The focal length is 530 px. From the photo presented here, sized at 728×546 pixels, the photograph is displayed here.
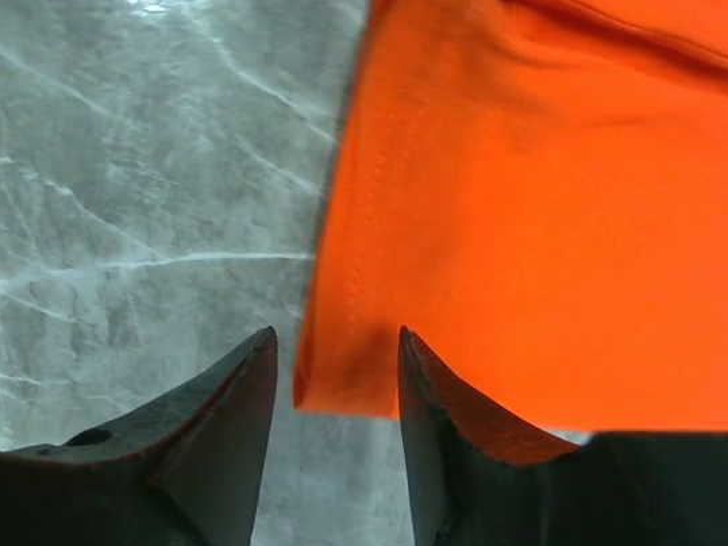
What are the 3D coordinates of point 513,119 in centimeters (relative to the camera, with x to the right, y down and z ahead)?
(4.1, -4.2, 14.8)

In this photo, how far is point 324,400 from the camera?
16.9cm

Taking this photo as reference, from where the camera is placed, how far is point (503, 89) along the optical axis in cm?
14.2

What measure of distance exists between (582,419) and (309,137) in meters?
0.132

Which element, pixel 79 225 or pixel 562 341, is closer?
pixel 79 225

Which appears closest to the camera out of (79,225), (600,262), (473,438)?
(473,438)

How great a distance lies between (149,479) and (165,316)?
0.102m

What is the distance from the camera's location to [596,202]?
0.161 meters

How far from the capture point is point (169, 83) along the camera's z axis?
136mm

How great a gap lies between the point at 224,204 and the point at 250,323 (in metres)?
0.037

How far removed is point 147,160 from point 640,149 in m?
0.141

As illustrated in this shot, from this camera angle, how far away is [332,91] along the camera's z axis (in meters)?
0.144

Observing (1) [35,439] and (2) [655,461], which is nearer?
(2) [655,461]

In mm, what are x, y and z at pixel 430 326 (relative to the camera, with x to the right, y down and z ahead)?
(21, 17, 167)

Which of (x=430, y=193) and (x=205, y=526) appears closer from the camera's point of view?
(x=205, y=526)

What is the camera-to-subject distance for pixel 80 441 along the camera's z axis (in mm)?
75

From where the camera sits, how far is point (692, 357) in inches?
7.24

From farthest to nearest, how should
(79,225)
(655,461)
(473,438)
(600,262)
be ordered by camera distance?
(600,262)
(79,225)
(473,438)
(655,461)

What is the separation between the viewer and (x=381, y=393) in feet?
0.561

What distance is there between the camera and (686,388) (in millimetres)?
188

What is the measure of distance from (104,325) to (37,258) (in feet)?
0.085

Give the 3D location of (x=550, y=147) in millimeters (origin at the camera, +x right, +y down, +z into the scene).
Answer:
(54, -36, 154)

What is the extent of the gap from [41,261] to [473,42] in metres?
0.131
